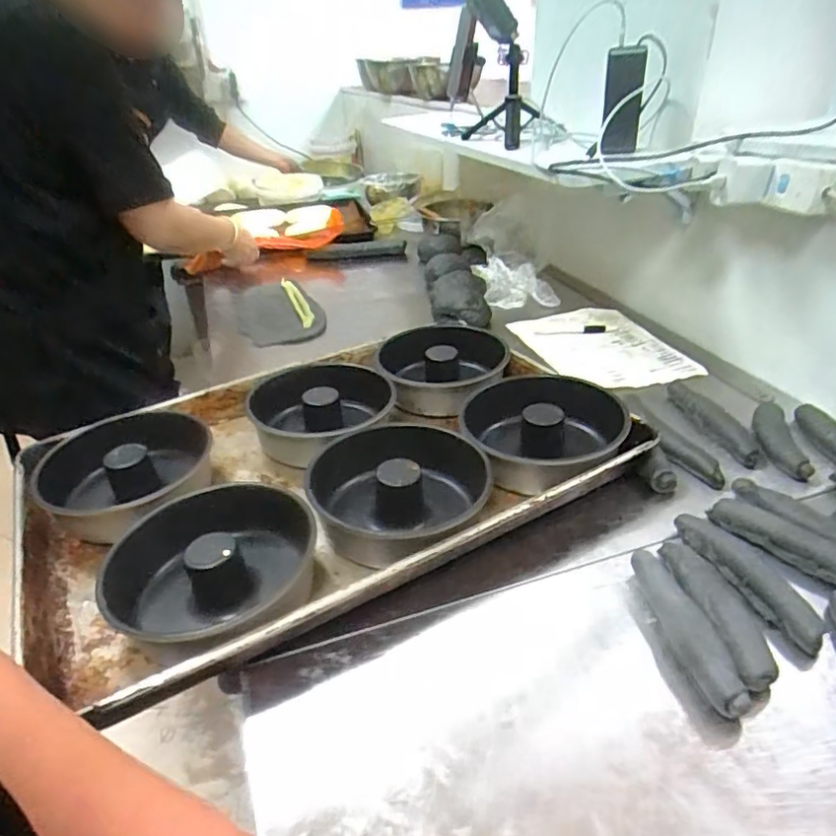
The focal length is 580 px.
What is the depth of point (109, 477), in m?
0.599
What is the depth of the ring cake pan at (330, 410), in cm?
70.7
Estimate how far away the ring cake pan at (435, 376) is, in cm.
78.2
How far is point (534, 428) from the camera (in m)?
0.599
